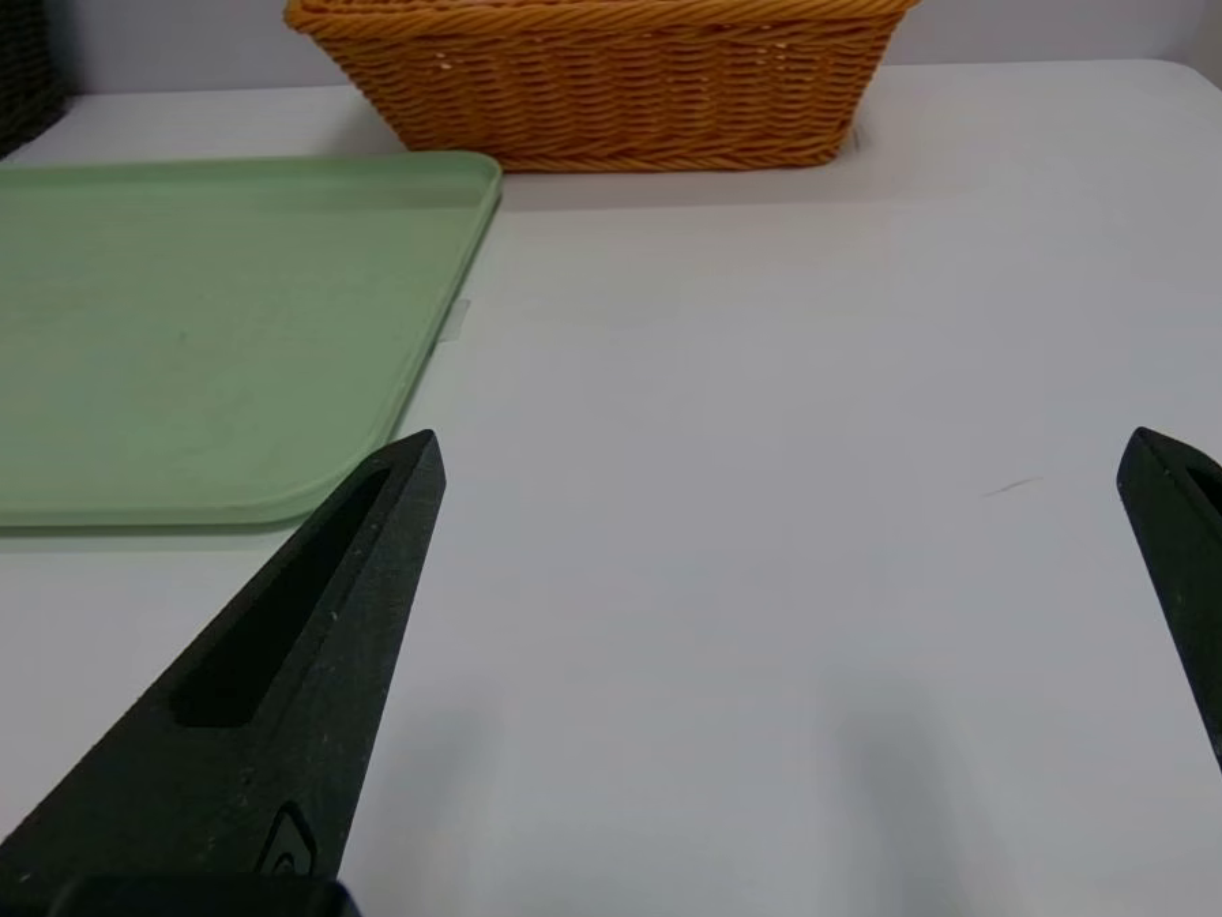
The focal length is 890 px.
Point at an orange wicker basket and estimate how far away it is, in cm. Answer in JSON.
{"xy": [552, 83], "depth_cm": 41.5}
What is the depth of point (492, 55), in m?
0.400
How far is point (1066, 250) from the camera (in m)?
0.380
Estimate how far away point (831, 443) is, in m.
0.287
